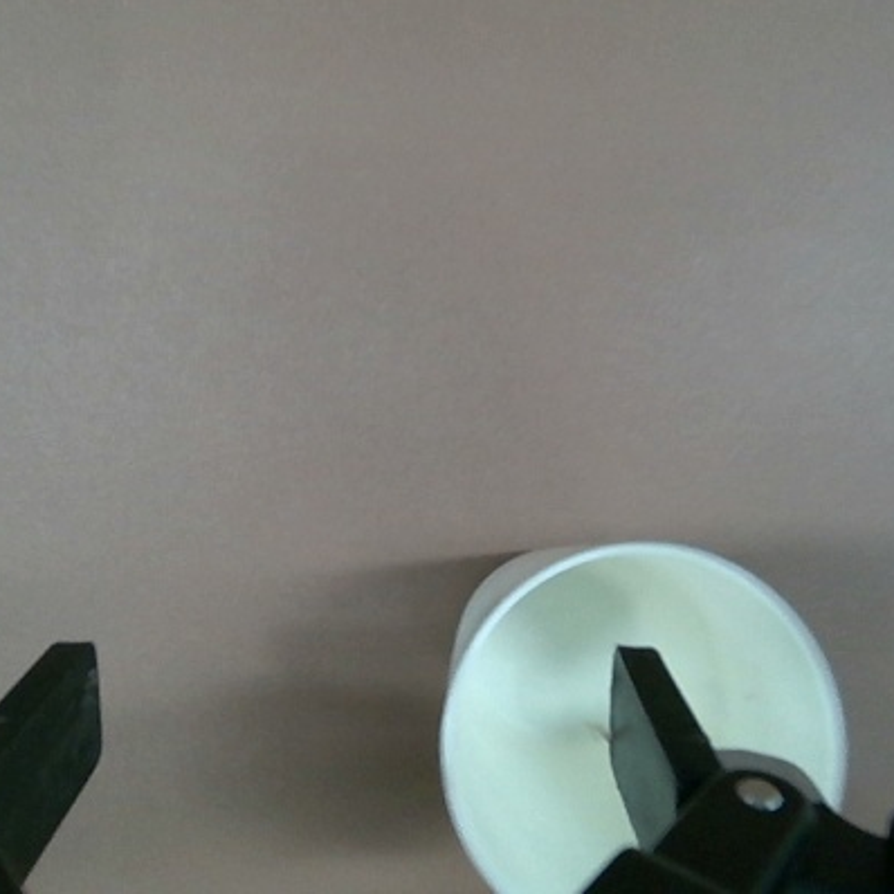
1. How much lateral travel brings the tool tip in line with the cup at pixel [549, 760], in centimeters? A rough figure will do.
Right by 5 centimeters
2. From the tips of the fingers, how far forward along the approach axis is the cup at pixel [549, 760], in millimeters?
About 72 millimeters
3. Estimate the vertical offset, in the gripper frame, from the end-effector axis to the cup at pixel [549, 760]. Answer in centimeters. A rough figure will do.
Down by 5 centimeters
